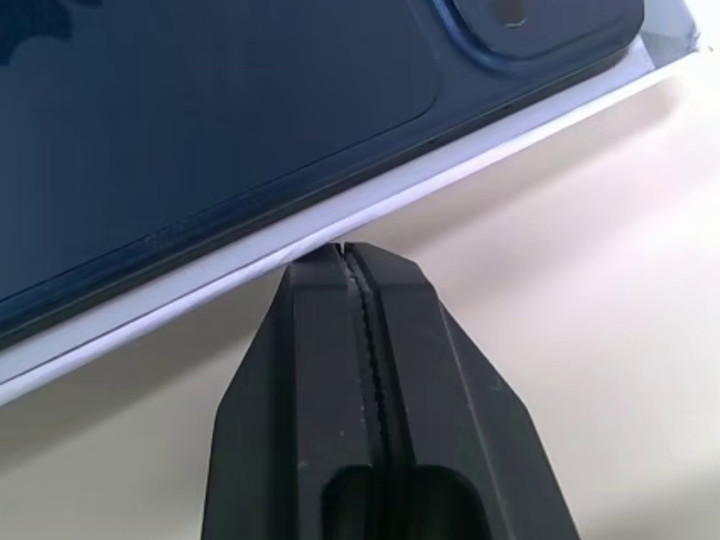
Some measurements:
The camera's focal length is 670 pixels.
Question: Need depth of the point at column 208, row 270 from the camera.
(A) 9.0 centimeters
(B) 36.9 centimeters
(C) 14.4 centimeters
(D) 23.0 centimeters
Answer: A

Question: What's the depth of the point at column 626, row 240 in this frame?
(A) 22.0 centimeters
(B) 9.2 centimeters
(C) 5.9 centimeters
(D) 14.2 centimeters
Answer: D

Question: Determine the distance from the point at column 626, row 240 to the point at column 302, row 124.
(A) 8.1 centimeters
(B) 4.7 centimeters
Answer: A

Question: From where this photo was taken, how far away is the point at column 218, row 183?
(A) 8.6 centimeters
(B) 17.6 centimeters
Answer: A

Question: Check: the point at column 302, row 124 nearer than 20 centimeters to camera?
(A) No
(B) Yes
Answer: B

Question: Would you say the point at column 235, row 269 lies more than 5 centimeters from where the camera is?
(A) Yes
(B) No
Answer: A

